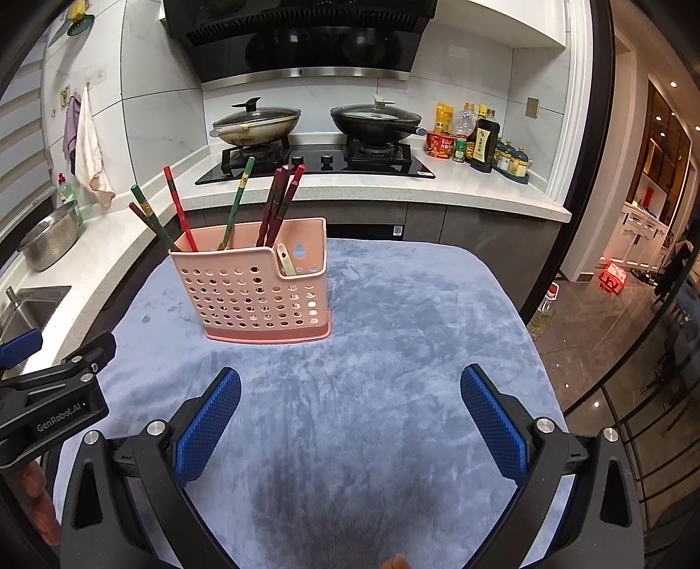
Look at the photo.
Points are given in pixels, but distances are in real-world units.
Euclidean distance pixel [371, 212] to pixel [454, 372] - 53.7 cm
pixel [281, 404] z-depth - 28.2 cm
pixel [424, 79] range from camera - 89.0 cm
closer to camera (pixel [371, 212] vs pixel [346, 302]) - pixel [346, 302]
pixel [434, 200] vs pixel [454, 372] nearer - pixel [454, 372]
